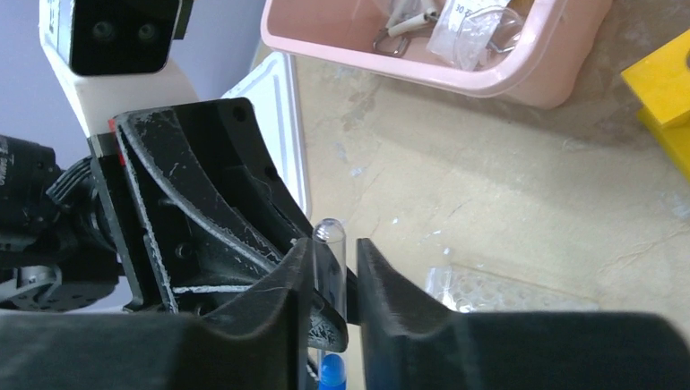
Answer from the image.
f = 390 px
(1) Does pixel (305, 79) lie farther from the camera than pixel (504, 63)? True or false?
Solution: True.
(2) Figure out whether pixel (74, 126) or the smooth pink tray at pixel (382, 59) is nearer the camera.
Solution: smooth pink tray at pixel (382, 59)
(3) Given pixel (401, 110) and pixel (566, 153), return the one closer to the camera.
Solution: pixel (566, 153)
